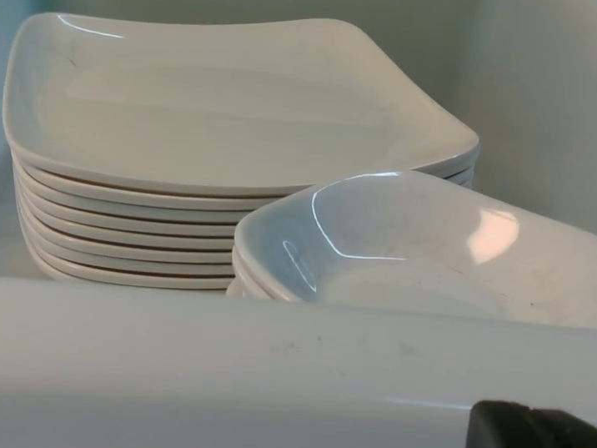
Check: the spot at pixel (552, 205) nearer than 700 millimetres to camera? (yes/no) Yes.
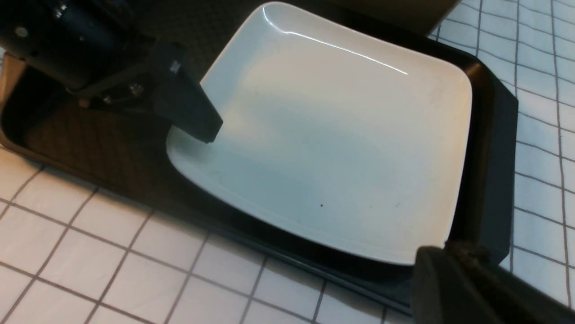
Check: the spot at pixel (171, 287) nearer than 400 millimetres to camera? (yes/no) Yes.
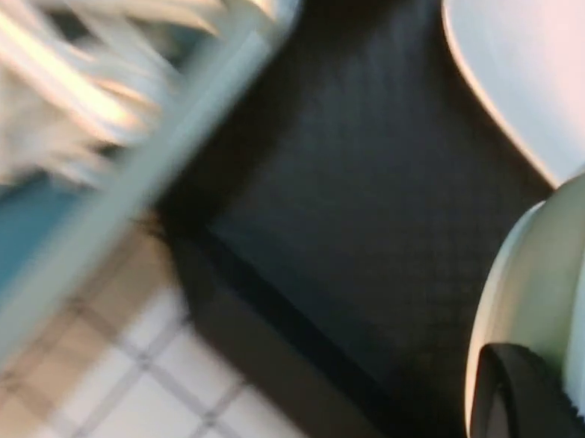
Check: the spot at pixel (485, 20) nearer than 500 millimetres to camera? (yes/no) Yes.
